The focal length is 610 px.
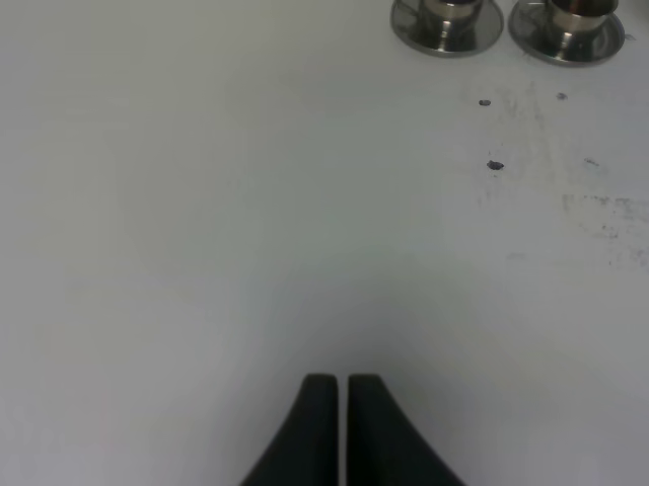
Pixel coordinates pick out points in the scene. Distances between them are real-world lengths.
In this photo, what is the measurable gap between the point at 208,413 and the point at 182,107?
0.220 m

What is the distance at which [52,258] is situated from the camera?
1.175 ft

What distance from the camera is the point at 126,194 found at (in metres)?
0.385

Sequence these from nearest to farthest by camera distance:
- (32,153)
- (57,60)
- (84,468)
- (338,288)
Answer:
(84,468) < (338,288) < (32,153) < (57,60)

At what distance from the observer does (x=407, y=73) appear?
1.506 ft

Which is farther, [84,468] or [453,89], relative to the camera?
[453,89]

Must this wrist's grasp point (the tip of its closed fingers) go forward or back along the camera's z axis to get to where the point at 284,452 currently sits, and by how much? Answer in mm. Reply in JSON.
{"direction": "back", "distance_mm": 35}

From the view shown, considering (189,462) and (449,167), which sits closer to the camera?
(189,462)

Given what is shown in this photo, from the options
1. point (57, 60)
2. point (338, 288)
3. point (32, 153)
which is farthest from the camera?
point (57, 60)

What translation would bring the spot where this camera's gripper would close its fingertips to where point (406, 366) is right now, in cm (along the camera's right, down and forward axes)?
(3.7, 3.3, 20.3)

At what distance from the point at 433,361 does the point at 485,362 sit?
0.090 feet

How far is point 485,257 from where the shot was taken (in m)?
0.367

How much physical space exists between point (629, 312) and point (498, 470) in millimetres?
124

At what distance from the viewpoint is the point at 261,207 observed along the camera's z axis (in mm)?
382

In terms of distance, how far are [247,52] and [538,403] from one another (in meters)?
0.319

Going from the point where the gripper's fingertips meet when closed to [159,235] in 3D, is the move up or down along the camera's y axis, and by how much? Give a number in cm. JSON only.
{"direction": "up", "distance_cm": 3.7}

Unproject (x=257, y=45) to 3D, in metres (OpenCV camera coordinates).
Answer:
(-0.055, -0.154, 0.470)

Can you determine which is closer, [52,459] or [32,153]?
[52,459]

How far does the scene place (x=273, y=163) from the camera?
402 mm

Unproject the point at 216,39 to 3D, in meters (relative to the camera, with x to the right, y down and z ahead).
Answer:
(-0.087, -0.158, 0.472)

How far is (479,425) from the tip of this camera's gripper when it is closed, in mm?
208

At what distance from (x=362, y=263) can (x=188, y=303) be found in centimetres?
10.2

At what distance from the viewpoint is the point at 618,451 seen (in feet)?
1.003

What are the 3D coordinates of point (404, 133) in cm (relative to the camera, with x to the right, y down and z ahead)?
(5.1, -7.8, 42.3)

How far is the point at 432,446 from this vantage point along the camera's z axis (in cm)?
30.4

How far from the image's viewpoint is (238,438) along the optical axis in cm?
30.3

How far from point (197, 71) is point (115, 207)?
130 mm
